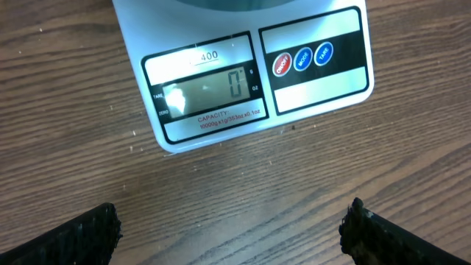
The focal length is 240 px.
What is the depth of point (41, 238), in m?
0.07
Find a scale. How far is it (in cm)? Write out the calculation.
Pixel: (249, 65)
Edges: (135, 76), (372, 76)
Apparent size = 372 - 135 = 237 px
Physical size: about 15.4 cm
Distance = focal length * physical size / apparent size = 240 * 15.4 / 237 = 15.6 cm
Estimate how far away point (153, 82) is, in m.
0.14
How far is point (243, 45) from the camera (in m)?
0.15
